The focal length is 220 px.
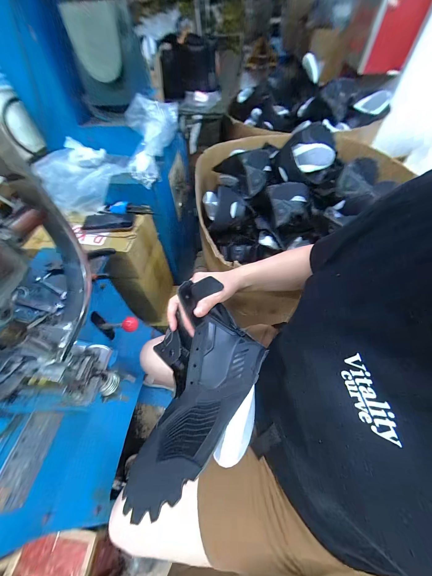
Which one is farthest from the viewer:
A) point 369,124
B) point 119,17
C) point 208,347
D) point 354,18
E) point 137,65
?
point 354,18

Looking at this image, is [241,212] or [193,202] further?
[193,202]

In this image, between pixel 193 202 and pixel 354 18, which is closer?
pixel 193 202

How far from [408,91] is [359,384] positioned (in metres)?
1.723

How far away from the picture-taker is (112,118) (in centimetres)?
70.2

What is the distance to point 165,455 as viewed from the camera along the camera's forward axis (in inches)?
9.33

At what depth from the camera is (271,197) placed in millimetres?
834

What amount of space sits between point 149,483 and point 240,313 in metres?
0.495

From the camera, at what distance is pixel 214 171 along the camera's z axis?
961mm

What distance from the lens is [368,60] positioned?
1.232 meters

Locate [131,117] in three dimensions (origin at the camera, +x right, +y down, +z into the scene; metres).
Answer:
(-0.256, -0.517, 0.662)

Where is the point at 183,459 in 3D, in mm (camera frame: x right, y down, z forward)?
(-33, 172, 219)

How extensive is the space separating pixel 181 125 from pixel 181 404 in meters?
0.847

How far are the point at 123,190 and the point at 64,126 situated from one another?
30.3 cm

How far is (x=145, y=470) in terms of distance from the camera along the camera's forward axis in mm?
242

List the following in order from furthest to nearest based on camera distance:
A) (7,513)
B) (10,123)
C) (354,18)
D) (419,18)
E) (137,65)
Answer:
(354,18) → (419,18) → (10,123) → (137,65) → (7,513)

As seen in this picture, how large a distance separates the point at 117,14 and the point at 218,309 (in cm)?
78.7

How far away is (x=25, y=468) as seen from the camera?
1.206 ft

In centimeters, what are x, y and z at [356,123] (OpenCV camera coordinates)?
(67.7, -79.0, 105.2)

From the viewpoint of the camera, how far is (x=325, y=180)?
2.737 ft

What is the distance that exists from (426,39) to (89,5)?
1.531 meters

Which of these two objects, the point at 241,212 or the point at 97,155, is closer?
the point at 97,155

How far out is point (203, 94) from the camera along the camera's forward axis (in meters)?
0.997
